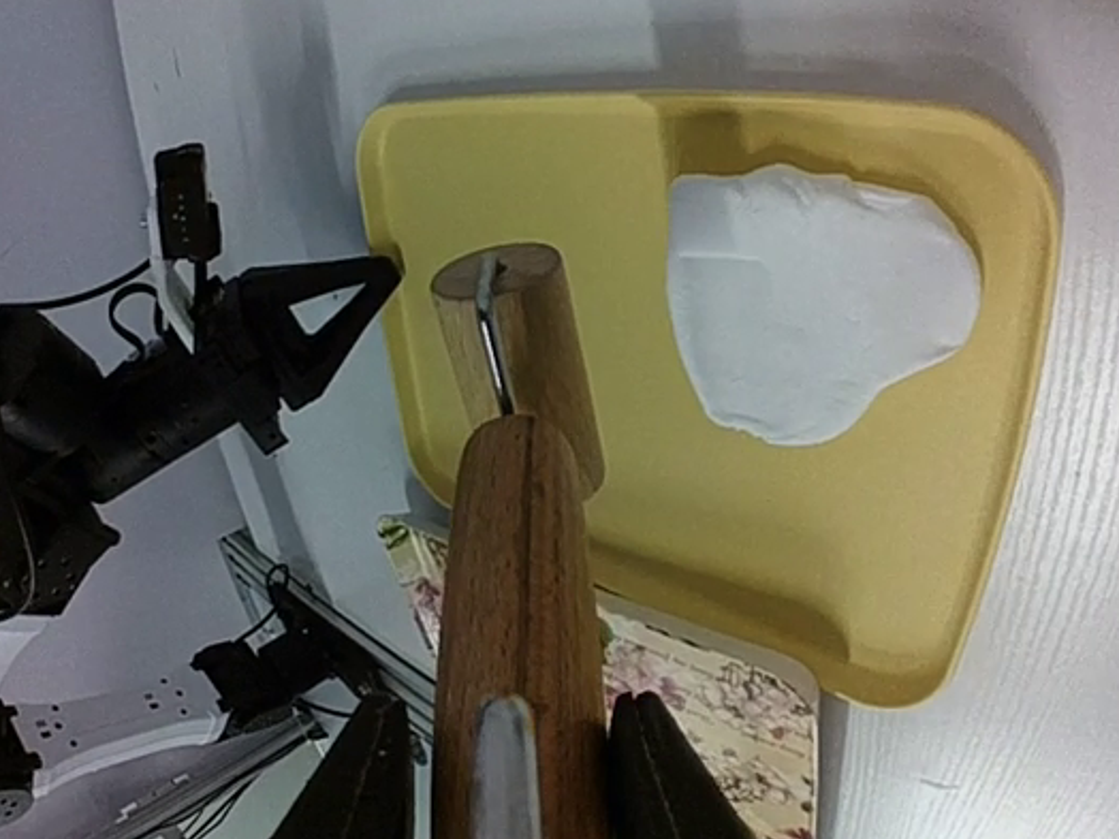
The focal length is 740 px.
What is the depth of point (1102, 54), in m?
0.135
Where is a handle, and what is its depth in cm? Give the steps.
Pixel: (519, 618)
Edge pixels: (443, 639), (599, 639)
Size in the image = 599 − 443 = 156 px
Real size ≈ 2.1 cm
Depth = focal length × real size ÷ size in the image = 740 × 2.1 ÷ 156 = 10.0 cm
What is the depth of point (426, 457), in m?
0.422
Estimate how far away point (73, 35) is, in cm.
59.1
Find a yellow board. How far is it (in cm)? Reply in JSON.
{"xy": [842, 553], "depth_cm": 24.6}
